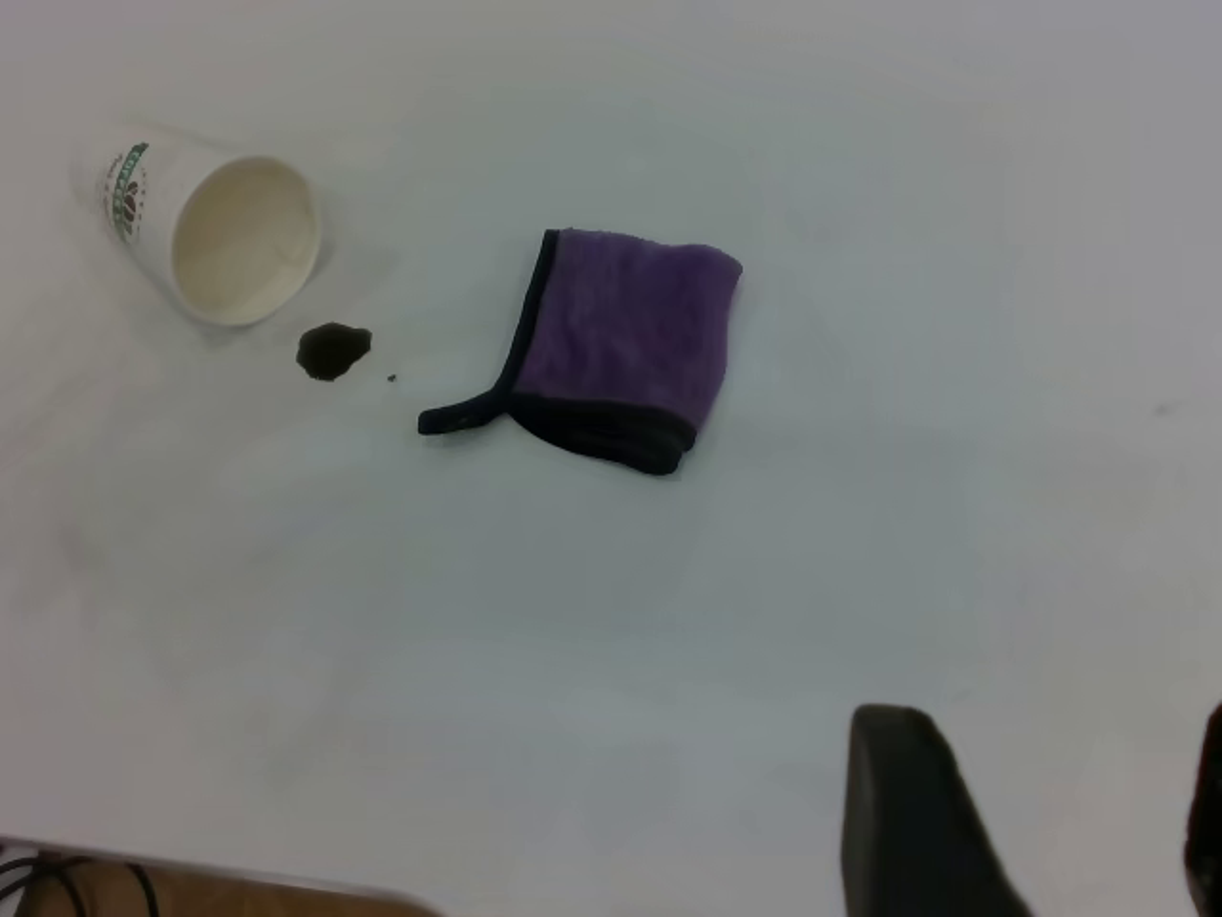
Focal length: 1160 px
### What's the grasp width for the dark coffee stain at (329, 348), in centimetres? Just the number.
3.5

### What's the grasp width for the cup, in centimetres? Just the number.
7.9

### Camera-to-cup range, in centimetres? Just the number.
60.9

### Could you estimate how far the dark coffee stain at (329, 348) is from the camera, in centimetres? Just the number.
61.3

